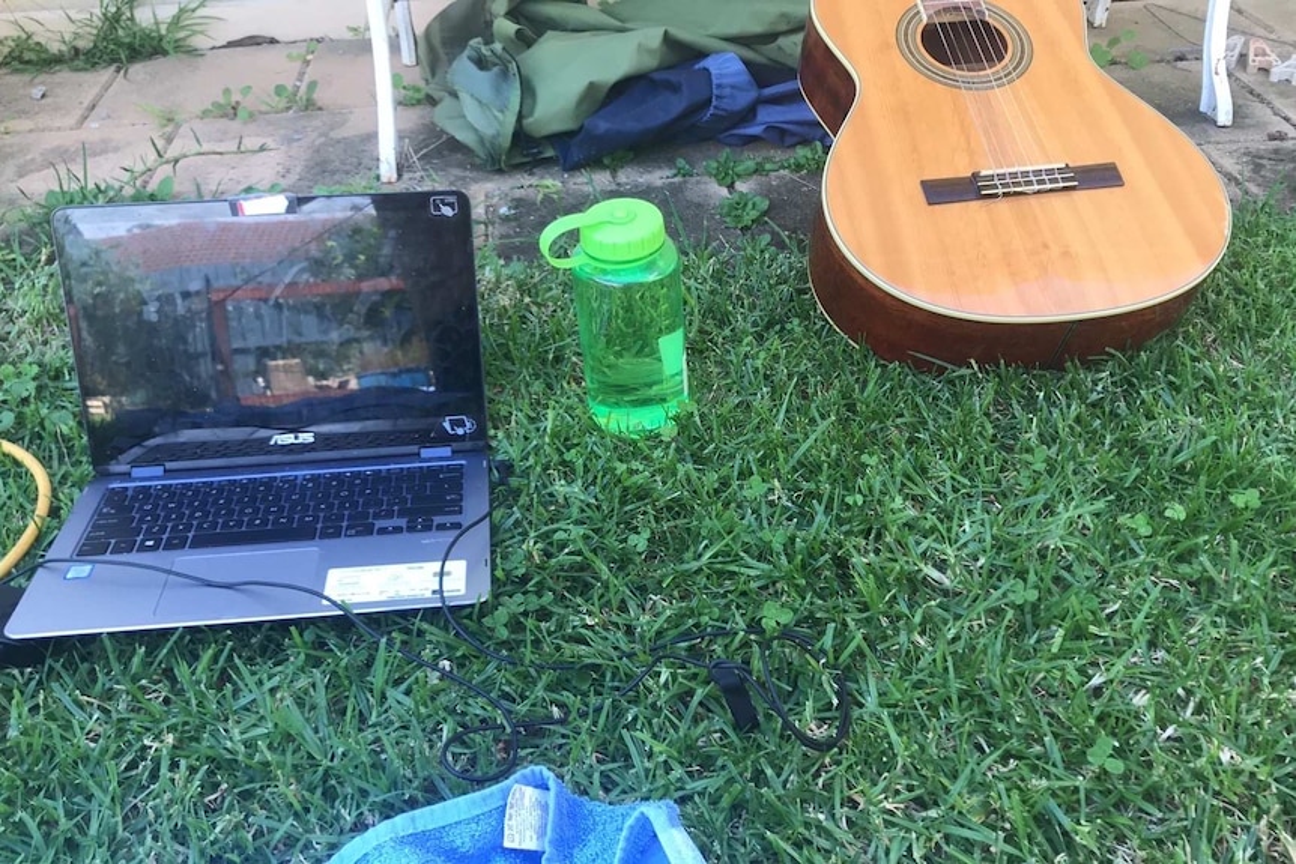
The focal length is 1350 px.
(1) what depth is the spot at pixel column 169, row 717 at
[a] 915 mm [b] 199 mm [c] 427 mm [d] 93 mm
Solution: a
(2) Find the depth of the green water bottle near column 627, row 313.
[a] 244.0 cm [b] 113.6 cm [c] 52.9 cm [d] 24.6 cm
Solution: b
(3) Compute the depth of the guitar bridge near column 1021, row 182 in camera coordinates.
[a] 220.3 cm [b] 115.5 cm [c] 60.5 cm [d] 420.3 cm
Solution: b
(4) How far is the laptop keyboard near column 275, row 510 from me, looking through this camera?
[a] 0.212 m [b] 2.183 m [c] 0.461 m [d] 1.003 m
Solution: d
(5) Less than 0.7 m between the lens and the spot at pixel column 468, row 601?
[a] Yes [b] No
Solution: b
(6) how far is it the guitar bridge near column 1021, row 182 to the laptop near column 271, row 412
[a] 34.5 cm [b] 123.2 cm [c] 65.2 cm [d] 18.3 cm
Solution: c
